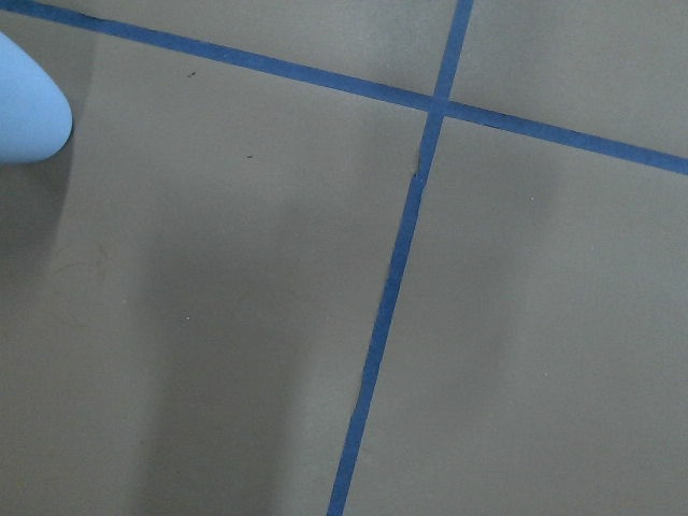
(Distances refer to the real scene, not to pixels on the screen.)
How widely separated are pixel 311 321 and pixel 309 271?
0.107 feet

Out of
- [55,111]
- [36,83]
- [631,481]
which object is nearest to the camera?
[36,83]

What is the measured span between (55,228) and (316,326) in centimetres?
18.1

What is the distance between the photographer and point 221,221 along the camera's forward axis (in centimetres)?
32.0

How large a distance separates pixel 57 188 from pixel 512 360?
31.3cm

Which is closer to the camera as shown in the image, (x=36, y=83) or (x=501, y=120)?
(x=36, y=83)

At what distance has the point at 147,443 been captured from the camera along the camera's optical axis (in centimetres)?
32.2

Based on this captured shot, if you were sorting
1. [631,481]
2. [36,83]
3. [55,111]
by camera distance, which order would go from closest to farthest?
[36,83] < [55,111] < [631,481]

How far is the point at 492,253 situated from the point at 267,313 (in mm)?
150

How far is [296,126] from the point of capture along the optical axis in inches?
12.57

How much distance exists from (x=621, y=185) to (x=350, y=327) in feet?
0.64

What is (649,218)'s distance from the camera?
31.6 cm

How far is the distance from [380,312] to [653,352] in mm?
176

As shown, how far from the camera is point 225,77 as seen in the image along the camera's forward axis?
0.32 meters

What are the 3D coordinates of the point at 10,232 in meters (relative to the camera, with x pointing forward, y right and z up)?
(0.322, -0.218, 0.015)

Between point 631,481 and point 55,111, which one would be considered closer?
point 55,111

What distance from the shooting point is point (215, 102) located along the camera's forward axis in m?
0.32

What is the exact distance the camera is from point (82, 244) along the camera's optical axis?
1.056 feet

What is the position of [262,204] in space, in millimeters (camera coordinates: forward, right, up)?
(320, -53, 33)

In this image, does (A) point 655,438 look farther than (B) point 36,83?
Yes

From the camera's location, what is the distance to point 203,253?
321mm

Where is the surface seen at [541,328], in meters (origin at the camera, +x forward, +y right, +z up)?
(0.318, 0.125, -0.046)

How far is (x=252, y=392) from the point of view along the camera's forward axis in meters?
0.32
